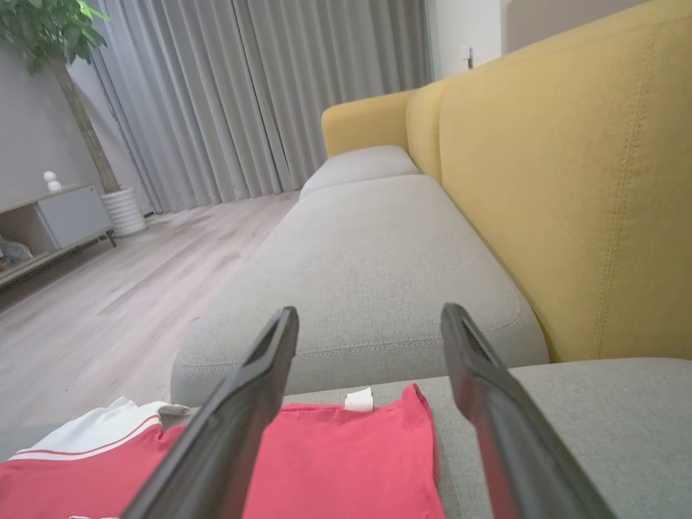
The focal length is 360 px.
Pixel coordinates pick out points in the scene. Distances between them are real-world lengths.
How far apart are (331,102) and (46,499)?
3.321m

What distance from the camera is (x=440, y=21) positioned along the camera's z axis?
8.074ft

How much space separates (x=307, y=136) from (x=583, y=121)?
3.158m

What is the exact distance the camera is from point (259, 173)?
3470mm

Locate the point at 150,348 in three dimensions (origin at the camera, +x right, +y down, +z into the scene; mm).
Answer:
(-673, 308, 1232)

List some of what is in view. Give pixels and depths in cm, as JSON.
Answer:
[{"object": "jersey", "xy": [351, 460], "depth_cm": 25.4}]

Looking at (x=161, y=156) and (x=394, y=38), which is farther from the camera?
(x=161, y=156)

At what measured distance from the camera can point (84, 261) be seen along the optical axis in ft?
8.310

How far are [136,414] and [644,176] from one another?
1.826 feet

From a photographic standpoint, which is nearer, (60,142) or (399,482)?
(399,482)

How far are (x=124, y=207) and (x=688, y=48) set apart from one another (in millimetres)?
3335

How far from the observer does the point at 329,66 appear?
3.112 meters

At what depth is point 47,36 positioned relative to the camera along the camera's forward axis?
8.301 ft

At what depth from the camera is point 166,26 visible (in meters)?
3.102

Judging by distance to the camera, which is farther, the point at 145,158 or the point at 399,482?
the point at 145,158

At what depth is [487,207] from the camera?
73.7 cm

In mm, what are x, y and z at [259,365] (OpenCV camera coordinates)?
(-20, 25, 84)

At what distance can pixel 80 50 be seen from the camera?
2509mm
